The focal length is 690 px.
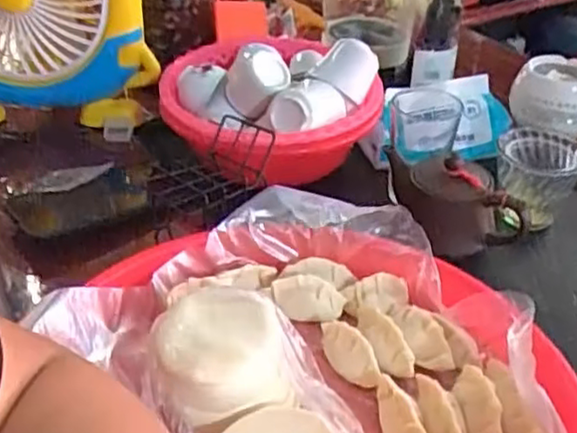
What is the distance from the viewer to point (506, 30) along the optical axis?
2.114 meters

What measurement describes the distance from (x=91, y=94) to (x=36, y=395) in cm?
54.3

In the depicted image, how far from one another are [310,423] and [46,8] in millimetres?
540

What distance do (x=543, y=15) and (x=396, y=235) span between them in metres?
1.874

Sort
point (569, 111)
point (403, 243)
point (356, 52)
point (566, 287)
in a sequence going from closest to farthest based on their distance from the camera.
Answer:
point (403, 243)
point (566, 287)
point (356, 52)
point (569, 111)

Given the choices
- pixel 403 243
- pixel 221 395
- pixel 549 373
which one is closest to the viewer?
pixel 221 395

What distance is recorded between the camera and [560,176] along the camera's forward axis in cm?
61.6

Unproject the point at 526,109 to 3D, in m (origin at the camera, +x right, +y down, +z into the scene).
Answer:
(0.274, -0.123, 0.785)

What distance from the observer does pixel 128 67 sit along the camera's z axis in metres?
0.744

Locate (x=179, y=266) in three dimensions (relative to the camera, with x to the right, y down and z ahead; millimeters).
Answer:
(-85, 39, 539)

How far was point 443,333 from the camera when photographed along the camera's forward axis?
497 millimetres

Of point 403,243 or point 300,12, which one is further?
point 300,12

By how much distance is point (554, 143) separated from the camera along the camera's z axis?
2.239 ft

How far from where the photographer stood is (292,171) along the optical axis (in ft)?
2.161

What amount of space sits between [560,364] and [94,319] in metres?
0.315

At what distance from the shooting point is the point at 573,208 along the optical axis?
2.340 ft

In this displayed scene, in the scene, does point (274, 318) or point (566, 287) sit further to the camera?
point (566, 287)

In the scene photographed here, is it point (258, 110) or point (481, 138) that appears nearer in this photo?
point (258, 110)

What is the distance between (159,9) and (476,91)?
38.9 centimetres

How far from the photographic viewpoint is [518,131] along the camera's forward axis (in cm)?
67.4

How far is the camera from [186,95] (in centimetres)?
76.1

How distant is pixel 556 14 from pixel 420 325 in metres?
2.021

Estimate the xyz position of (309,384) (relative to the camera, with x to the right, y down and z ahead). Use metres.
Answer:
(0.013, 0.102, 0.421)
